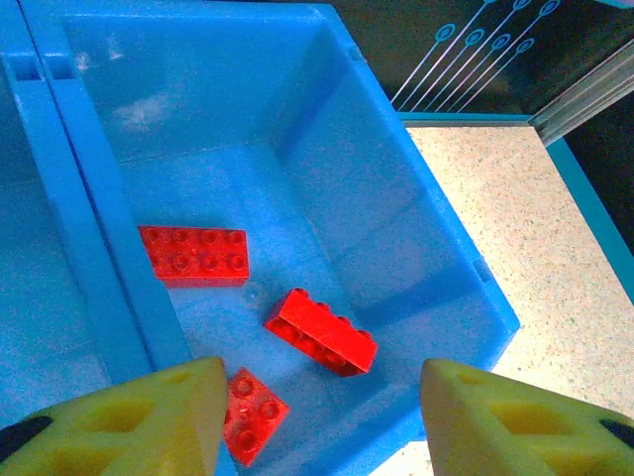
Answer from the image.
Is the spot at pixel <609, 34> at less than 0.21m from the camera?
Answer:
no
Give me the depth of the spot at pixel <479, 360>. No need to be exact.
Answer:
19cm
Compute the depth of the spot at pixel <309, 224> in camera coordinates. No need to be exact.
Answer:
28cm
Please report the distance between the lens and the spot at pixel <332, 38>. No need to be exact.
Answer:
22cm
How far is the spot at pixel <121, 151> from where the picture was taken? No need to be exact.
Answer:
24cm
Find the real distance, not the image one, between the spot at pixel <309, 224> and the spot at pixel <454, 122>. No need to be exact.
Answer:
25cm
